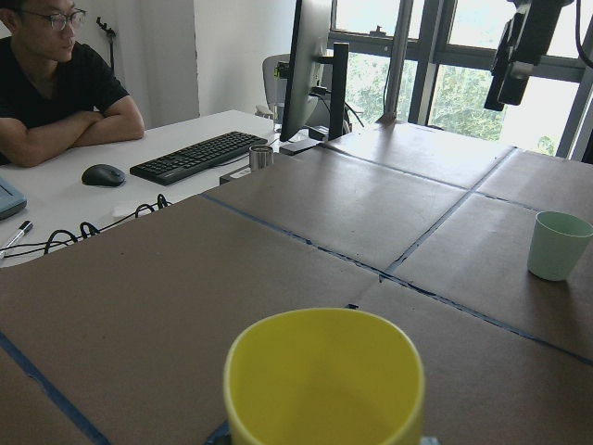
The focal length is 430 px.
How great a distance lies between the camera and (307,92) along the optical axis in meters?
1.101

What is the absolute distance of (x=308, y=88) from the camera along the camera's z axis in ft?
3.611

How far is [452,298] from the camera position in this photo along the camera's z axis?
0.580 m

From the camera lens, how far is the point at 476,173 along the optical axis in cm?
100.4

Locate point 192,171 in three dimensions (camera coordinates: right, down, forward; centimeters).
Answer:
(-28.1, -14.5, 115.8)

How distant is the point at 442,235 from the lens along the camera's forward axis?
28.81 inches

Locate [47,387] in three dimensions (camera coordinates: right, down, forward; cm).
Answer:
(-24.5, 16.0, 42.3)

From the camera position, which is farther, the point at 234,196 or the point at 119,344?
the point at 234,196

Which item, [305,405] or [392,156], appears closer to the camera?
[305,405]

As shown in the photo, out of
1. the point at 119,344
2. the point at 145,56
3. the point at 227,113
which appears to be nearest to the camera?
the point at 119,344

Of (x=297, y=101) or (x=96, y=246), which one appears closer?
(x=96, y=246)

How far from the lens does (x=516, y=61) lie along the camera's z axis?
1.302 feet

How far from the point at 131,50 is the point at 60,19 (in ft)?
4.614

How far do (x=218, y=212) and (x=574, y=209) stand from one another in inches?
27.36

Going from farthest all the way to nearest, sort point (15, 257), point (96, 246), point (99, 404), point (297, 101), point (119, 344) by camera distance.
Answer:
1. point (297, 101)
2. point (15, 257)
3. point (96, 246)
4. point (119, 344)
5. point (99, 404)

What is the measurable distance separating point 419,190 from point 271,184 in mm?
309

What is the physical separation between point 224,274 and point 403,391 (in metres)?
0.471

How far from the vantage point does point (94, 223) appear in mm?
898

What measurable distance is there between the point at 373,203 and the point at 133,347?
0.516 metres

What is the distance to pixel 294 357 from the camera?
0.587 ft

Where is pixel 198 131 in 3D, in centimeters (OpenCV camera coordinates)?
(-34.3, -32.8, 150.6)

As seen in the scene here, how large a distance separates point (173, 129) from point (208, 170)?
39.9 cm

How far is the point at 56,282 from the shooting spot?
1.873 ft
